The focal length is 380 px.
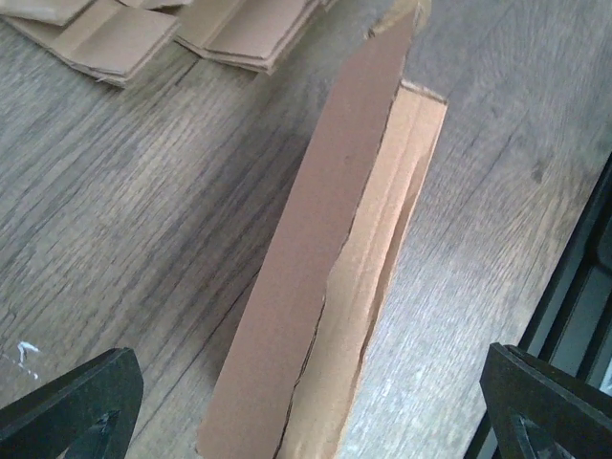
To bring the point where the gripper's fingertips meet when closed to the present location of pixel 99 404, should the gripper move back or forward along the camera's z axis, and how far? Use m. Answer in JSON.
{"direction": "back", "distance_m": 0.017}

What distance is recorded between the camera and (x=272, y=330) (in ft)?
0.434

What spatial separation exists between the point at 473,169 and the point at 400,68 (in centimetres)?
17.7

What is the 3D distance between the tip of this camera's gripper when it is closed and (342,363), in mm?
60

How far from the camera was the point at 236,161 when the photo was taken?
10.09 inches

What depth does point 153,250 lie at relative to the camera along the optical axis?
23.7 cm

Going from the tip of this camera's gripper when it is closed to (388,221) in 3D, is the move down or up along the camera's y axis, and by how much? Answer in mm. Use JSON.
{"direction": "up", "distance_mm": 40}

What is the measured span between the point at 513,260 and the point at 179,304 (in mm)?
235

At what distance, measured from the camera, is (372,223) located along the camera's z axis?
0.165 m

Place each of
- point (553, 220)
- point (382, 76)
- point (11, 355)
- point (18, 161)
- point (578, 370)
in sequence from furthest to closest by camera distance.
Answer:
point (553, 220) → point (578, 370) → point (18, 161) → point (11, 355) → point (382, 76)

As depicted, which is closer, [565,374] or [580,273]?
[565,374]

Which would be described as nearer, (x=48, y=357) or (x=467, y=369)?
(x=48, y=357)

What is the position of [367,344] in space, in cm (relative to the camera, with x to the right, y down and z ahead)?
(2.4, 4.6, 15.3)

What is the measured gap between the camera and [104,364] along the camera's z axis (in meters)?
0.080

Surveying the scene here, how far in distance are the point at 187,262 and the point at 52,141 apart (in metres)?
0.120

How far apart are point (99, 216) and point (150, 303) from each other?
6.5 cm

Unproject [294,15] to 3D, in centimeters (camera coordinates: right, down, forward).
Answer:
(-1.0, -14.0, 24.1)

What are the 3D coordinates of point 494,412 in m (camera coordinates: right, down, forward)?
(0.045, 0.043, 0.089)

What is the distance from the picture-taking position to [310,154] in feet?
0.540

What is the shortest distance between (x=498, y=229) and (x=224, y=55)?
0.231m

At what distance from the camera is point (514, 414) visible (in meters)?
0.081

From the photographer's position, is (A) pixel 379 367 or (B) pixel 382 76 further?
(A) pixel 379 367

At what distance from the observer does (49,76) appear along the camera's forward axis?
0.250 metres

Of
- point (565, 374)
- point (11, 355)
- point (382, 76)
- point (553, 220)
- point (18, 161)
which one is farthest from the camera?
point (553, 220)

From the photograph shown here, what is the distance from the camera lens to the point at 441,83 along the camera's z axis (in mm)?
292

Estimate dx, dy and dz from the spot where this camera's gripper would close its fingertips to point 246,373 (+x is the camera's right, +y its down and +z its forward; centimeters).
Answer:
(-2.4, 1.7, 4.2)

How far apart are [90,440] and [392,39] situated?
15.6 cm
